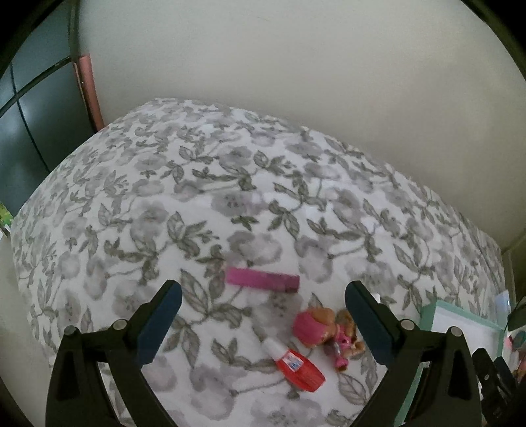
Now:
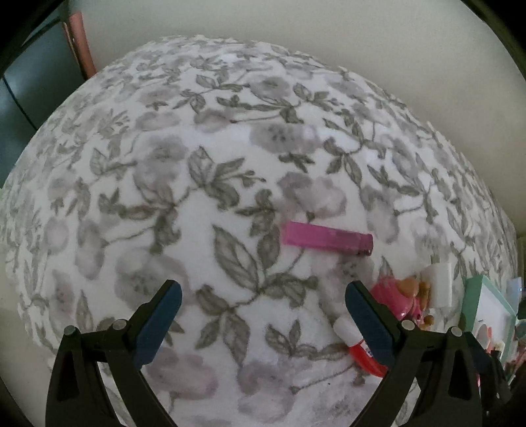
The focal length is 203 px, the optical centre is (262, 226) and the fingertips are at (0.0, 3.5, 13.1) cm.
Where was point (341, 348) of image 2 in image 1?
[272, 363]
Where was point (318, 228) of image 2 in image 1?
[253, 272]
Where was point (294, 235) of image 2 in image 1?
[234, 277]
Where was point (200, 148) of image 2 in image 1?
[176, 213]
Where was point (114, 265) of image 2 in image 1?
[113, 291]
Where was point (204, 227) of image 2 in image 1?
[174, 270]
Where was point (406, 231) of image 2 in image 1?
[340, 271]
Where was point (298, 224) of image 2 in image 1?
[238, 270]
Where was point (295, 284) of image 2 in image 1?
[234, 311]
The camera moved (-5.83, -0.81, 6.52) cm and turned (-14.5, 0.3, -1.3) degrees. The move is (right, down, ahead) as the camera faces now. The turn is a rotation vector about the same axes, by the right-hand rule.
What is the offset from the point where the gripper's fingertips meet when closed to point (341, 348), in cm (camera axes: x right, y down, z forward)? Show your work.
Match in image 1: (272, 363)
Lens distortion: too large to triangulate
Depth by eye ~ 13.6 cm
Right of the camera ~ 6.6 cm
Down from the camera ~ 10.1 cm
Offset = (right, down, depth) - fingertips = (6.6, 10.1, 13.6) - (0.0, 3.5, 13.1) = (6.6, 6.6, 0.5) cm
Is that point where the fingertips would close? no
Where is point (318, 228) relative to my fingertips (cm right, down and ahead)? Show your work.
Match in image 1: (253, 272)
Lens distortion: small
Without the rotation = (253, 272) rotated by (14.5, -0.3, 1.3) degrees = (252, 220)
Disparity in x = 252 - 318 = -66 px
Pixels from centre = 252 - 262 = -10 px
Depth = (focal length * move right - pixels from centre * move ahead) / disparity = (203 * (-5.83) - (-10) * 6.52) / (-66) = (-1183.49 - (-65.2)) / (-66) = -1118.29 / (-66) = 16.9 cm
Right of the camera ~ 4.8 cm
Down from the camera ~ 0.2 cm
Offset = (right, down, depth) - fingertips = (4.8, 0.2, 16.9) - (0.0, 3.5, 13.1) = (4.8, -3.3, 3.8) cm
Is that point where the fingertips would close? no
